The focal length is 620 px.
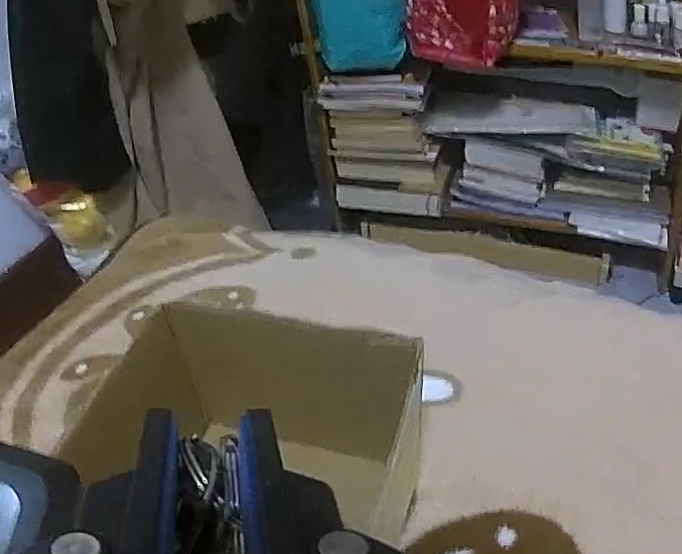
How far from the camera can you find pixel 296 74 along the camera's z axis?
3.817ft

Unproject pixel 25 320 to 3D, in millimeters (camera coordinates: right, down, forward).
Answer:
(-705, 102, 1270)

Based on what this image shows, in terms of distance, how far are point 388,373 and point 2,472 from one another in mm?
199

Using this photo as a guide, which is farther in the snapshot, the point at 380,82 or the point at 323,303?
the point at 380,82

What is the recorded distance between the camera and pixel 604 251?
1.12m

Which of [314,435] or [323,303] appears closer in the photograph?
[314,435]

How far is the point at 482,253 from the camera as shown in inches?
46.49

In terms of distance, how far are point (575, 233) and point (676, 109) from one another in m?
0.30

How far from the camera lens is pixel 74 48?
0.94 metres

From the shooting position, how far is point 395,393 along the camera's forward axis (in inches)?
12.37

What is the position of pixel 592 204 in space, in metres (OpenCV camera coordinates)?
(0.473, -0.128, 1.084)

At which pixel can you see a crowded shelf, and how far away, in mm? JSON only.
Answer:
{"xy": [491, 53], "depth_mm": 907}

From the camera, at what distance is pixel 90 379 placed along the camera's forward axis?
0.47 metres

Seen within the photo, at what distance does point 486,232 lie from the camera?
1.19m

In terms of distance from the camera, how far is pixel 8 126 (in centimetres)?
103.1

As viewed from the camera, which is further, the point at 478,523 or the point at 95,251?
the point at 95,251

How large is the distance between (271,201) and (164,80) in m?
0.35

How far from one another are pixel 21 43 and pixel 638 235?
3.784 ft
